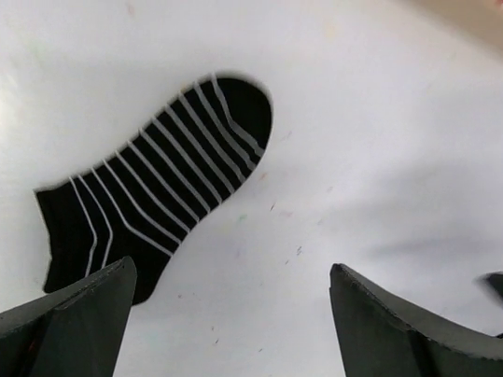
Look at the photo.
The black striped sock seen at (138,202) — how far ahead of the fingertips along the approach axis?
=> Approximately 92 millimetres.
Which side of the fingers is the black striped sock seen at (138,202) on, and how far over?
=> Left by 70 millimetres.
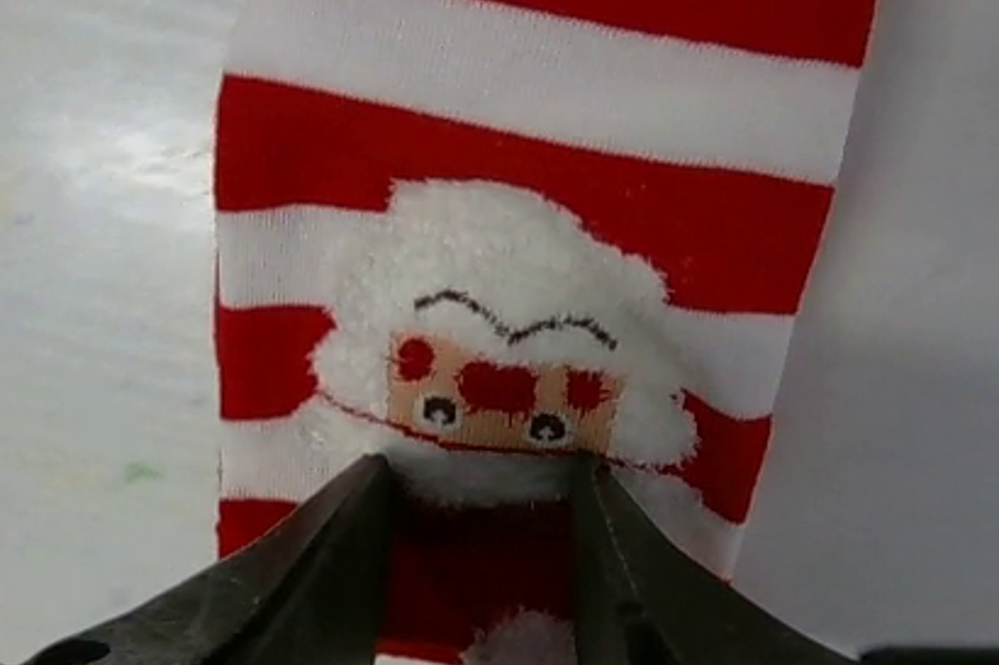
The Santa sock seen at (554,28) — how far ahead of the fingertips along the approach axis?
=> Approximately 32 millimetres.
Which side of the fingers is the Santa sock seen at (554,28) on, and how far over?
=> Right by 10 millimetres.
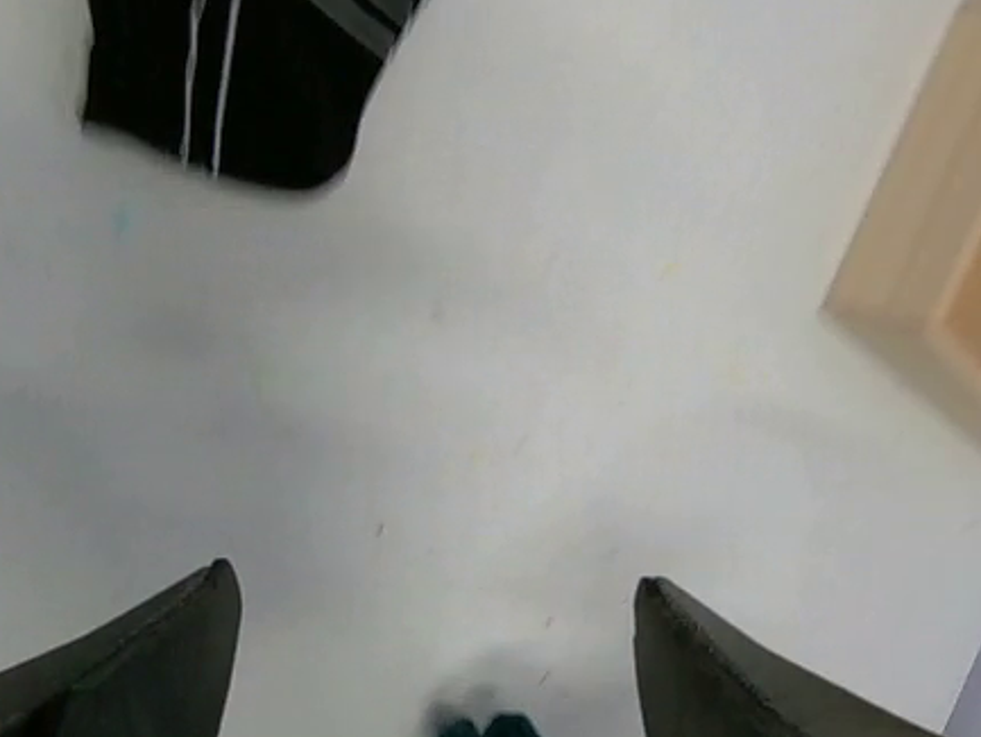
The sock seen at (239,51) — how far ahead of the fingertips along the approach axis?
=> Approximately 146 millimetres.
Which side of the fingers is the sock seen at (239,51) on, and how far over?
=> Left by 55 millimetres.
